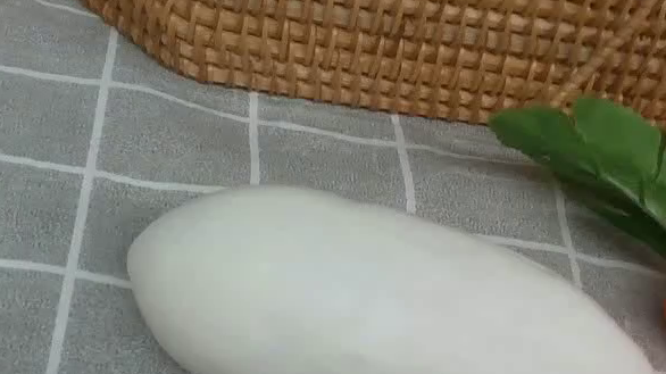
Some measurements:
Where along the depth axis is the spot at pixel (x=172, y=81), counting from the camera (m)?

Roughly 0.332 m

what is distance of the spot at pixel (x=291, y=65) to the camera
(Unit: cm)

Roughly 33.4 cm

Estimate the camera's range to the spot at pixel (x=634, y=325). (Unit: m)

Roughly 0.307 m

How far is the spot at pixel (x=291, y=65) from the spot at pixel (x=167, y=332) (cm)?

Roughly 12.1 cm

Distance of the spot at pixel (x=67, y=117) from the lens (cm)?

Roughly 30.5 cm

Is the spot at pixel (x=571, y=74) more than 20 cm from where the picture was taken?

Yes

